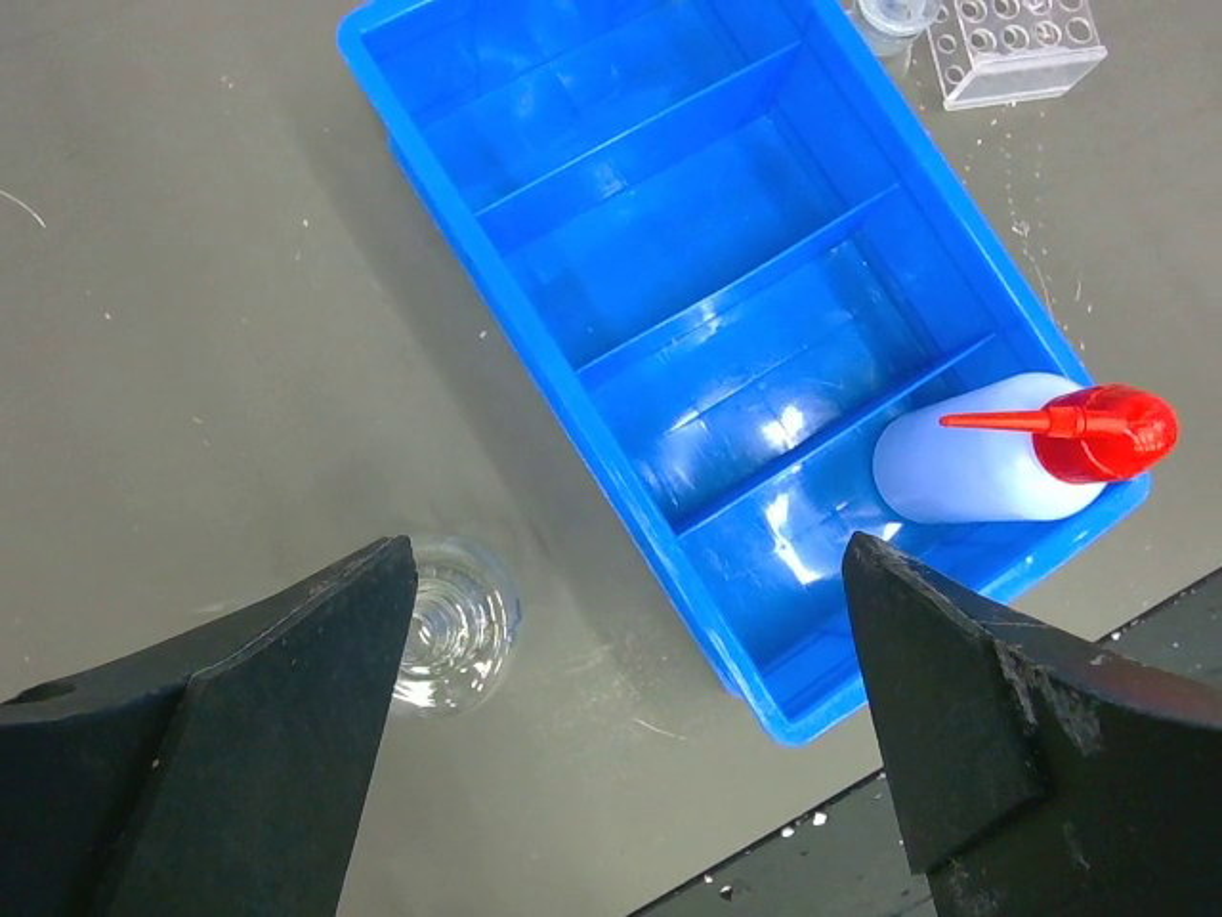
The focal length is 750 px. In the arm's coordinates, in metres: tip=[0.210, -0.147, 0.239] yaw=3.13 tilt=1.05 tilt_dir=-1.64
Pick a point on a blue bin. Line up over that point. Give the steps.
Blue bin: pixel (829, 258)
Going straight down, the gripper lands at: (584, 575)
Gap right in the image ~ 0.128 m
Gap up in the image ~ 0.167 m
Image right, in the arm's axes = (cos(yaw), sin(yaw)) = (cos(3.13), sin(3.13)) = (-1.000, 0.012)
Image up, in the arm's axes = (-sin(yaw), cos(yaw)) = (-0.012, -1.000)
Move = gap right * image right + gap up * image up = 0.128 * (-1.000, 0.012) + 0.167 * (-0.012, -1.000) = (-0.130, -0.165) m
New position = tip + move = (0.210, -0.147) + (-0.130, -0.165) = (0.080, -0.312) m
Length of the move = sqrt((-0.130)**2 + (-0.165)**2) = 0.210 m
Already lined up (within 0.02 m)? 0.210 >= 0.02, so no
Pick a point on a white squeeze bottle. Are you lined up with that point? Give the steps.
White squeeze bottle: pixel (1016, 449)
Going straight down, the gripper lands at: (584, 575)
Gap right in the image ~ 0.157 m
Gap up in the image ~ 0.045 m
Image right, in the arm's axes = (cos(yaw), sin(yaw)) = (cos(3.13), sin(3.13)) = (-1.000, 0.012)
Image up, in the arm's axes = (-sin(yaw), cos(yaw)) = (-0.012, -1.000)
Move = gap right * image right + gap up * image up = 0.157 * (-1.000, 0.012) + 0.045 * (-0.012, -1.000) = (-0.158, -0.043) m
New position = tip + move = (0.210, -0.147) + (-0.158, -0.043) = (0.052, -0.190) m
Length of the move = sqrt((-0.158)**2 + (-0.043)**2) = 0.164 m
Lined up (within 0.02 m)? 0.164 >= 0.02, so no
